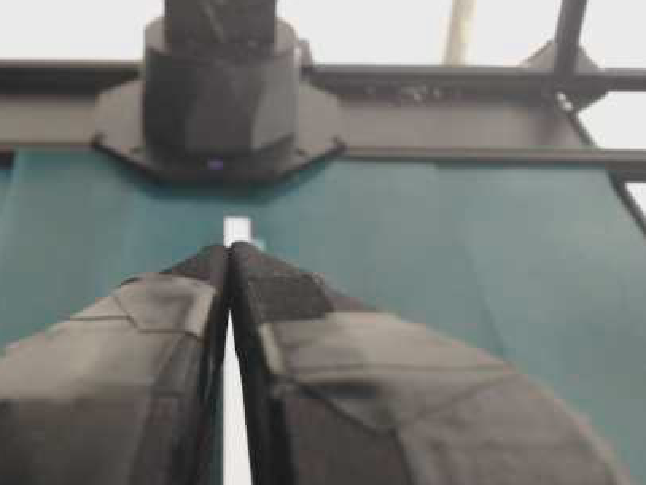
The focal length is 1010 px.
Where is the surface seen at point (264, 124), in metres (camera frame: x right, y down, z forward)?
(-0.042, -0.085, 0.725)

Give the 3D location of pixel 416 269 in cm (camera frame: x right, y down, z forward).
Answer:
(5.7, 1.7, 63.2)

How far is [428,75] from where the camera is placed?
91.3 cm

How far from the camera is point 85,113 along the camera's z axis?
0.810 meters

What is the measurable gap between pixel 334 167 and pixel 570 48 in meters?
0.312

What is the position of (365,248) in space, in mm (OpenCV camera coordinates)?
(27, 4, 648)

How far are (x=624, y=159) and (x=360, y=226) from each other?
258 mm

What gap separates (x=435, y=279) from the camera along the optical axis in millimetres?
625

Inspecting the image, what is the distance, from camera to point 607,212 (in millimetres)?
740

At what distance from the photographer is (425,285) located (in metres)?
0.619

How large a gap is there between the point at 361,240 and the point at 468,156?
16.5cm

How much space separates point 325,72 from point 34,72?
0.844 feet

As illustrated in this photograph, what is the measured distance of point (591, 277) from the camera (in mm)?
660

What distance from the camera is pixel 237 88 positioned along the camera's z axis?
2.276ft

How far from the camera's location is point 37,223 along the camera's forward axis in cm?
64.8

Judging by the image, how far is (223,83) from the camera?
0.688 metres

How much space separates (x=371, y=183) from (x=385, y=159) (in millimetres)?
39

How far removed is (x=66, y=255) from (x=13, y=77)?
12.09 inches
